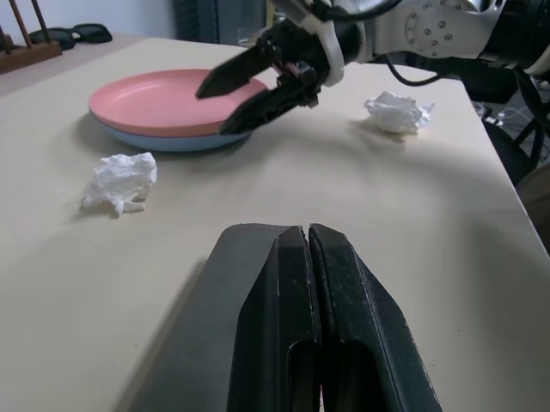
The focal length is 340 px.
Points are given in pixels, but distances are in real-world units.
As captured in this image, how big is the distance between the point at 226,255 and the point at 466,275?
16.0 centimetres

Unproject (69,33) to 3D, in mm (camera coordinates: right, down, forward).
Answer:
(-371, -316, 607)

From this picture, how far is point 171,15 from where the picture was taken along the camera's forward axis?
41.61 inches

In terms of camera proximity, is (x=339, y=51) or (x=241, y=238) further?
(x=339, y=51)

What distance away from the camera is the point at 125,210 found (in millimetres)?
258

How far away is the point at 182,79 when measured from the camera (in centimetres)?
43.6

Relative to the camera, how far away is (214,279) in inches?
6.68

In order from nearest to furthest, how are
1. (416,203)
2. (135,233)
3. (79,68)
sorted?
1. (135,233)
2. (416,203)
3. (79,68)

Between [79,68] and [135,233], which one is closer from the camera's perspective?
[135,233]

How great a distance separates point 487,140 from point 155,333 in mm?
405

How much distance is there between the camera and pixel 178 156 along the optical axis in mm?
322

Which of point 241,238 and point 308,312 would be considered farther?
point 241,238

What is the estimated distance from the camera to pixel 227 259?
180mm

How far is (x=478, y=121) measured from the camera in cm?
43.4

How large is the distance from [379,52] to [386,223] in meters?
0.157

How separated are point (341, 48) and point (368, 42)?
32mm

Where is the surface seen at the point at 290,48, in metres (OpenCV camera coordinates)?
(0.013, -0.128, 0.270)

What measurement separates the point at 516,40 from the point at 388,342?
0.309 metres

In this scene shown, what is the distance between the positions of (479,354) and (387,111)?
274 millimetres

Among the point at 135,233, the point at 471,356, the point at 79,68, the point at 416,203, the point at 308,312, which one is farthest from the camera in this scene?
the point at 79,68

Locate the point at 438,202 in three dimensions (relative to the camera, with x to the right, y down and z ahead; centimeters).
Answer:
(14.1, -0.5, 28.8)

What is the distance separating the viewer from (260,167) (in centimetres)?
31.4

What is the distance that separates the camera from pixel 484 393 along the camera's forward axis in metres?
0.162
